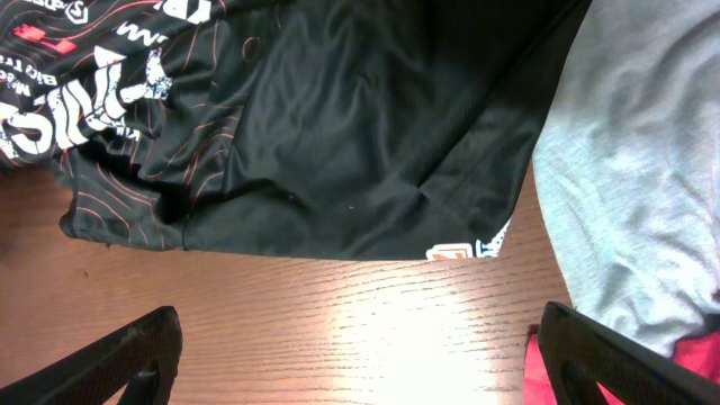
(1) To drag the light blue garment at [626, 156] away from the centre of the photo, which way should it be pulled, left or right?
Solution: Right
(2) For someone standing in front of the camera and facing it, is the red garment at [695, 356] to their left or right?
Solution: Left
